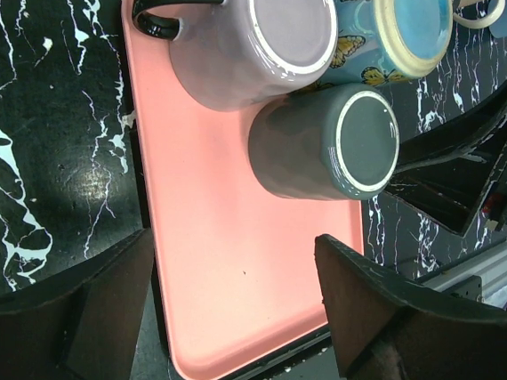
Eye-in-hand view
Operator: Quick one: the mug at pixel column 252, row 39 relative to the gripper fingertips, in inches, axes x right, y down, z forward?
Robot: 0.3, -4.1, 1.6
